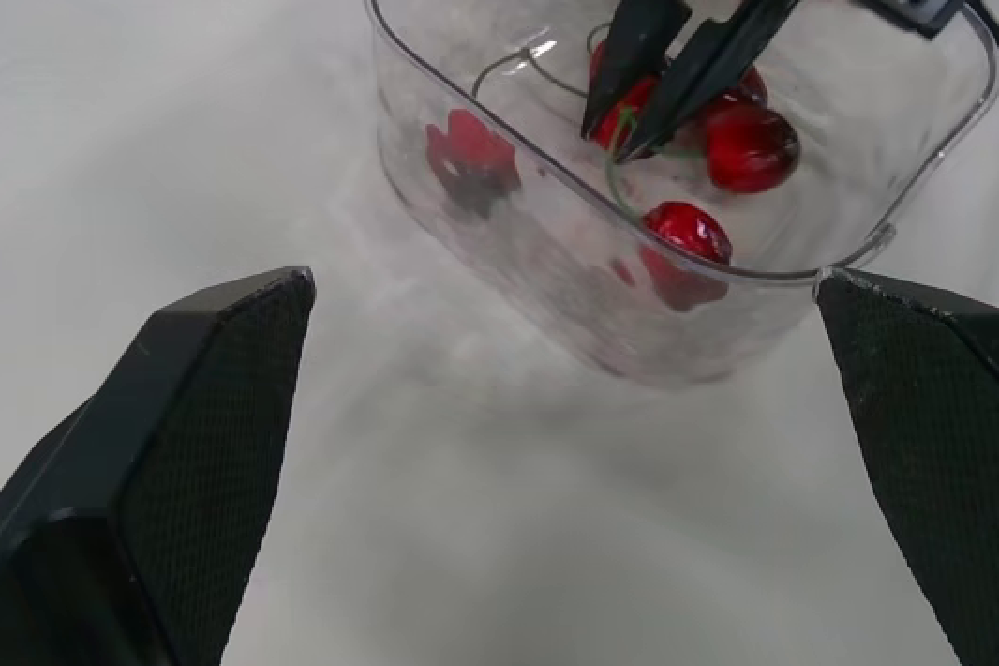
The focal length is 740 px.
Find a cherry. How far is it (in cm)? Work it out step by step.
Location: (752, 147)
Endpoints: (705, 148), (799, 148)
Span in the image = 799 − 705 = 94 px
True span ≈ 3.1 cm
Depth = focal length × true span / span in the image = 740 × 3.1 / 94 = 24.4 cm
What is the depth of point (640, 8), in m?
0.225
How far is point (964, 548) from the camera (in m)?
0.071
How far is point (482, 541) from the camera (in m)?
0.189
